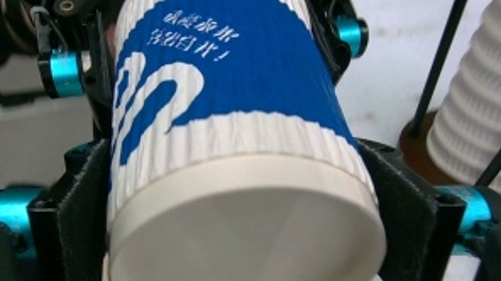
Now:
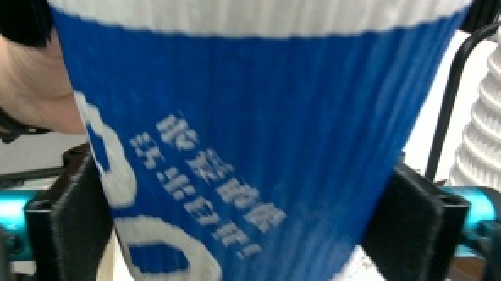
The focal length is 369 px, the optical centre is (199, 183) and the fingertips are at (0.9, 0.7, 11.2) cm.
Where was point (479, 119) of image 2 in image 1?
[479, 46]
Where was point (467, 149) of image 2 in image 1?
[462, 77]
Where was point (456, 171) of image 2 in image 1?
[450, 98]
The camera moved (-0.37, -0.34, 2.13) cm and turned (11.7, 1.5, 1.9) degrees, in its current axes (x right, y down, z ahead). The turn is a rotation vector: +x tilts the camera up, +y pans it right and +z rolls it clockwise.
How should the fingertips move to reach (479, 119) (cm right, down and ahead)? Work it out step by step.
Same point in image 1: (479, 46)
Lens distortion: small
Without the rotation = (479, 46) rotated by (-11.7, -1.5, -1.9) degrees = (447, 120)
Disparity in x = 447 - 479 = -32 px
Pixels from centre = 447 - 199 = 248 px
Depth = (focal length * move right - pixels from centre * move ahead) / disparity = (369 * (-0.37) - 248 * 2.13) / (-32) = (-136.53 - 528.24) / (-32) = -664.77 / (-32) = 20.8 cm
Right of the camera: about 16.0 cm
Down from the camera: about -3.7 cm
Offset = (right, down, depth) - fingertips = (16.0, -3.7, 20.8) - (0.9, 0.7, 11.2) = (15.1, -4.4, 9.6) cm
Between the fingers? no
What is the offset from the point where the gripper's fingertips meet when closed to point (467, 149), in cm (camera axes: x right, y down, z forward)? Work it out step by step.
Same point in image 1: (462, 77)
Lens distortion: small
Without the rotation = (462, 77) rotated by (-11.7, -1.5, -1.9) degrees = (436, 148)
Disparity in x = 436 - 467 = -31 px
Pixels from centre = 436 - 199 = 237 px
Depth = (focal length * move right - pixels from centre * move ahead) / disparity = (369 * (-0.37) - 237 * 2.13) / (-31) = (-136.53 - 504.81) / (-31) = -641.34 / (-31) = 20.7 cm
Right of the camera: about 15.2 cm
Down from the camera: about -1.9 cm
Offset = (right, down, depth) - fingertips = (15.2, -1.9, 20.7) - (0.9, 0.7, 11.2) = (14.3, -2.6, 9.5) cm
Between the fingers? no
